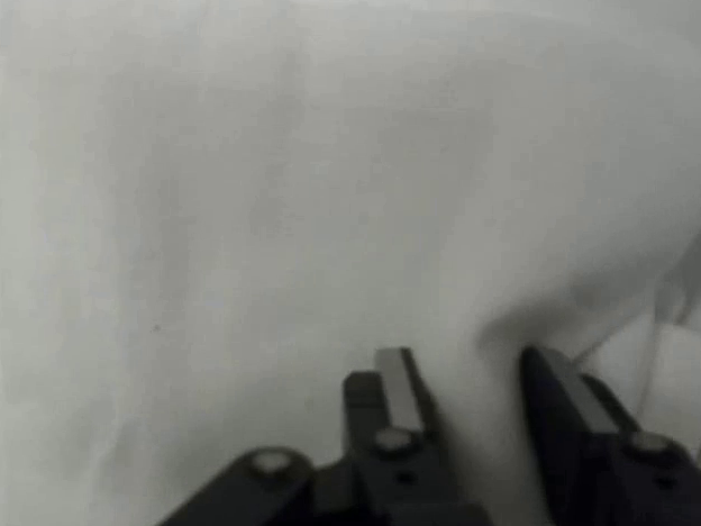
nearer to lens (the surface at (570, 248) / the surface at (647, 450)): The surface at (647, 450).
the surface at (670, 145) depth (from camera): 15.9cm.
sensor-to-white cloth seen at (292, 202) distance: 17.2cm.
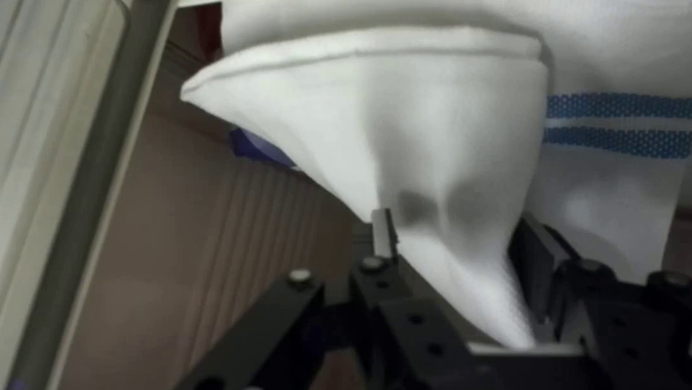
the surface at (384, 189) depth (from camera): 17.0cm.
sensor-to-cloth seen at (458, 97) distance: 15.0cm.
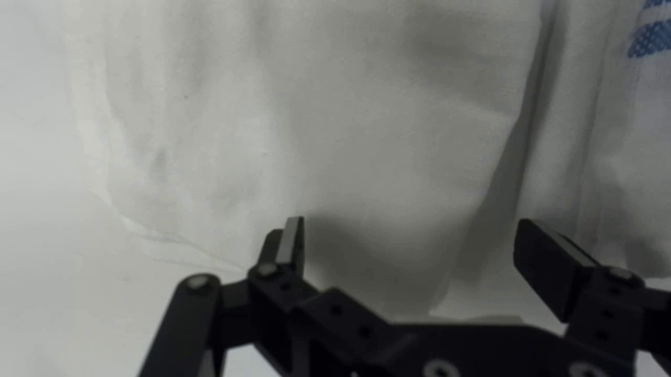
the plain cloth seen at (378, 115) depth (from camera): 13.1cm.
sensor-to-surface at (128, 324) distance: 27.3cm.
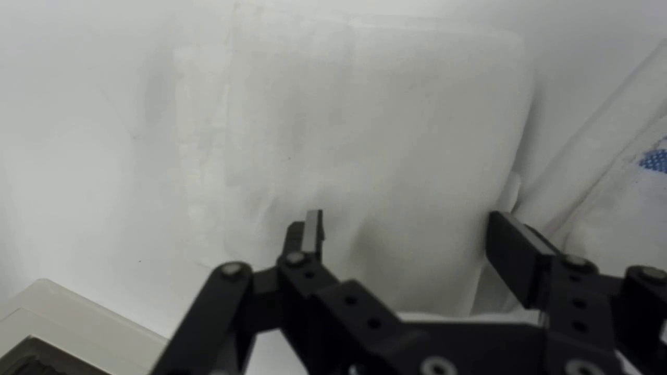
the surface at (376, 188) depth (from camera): 18.3cm.
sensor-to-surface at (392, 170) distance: 18.0cm.
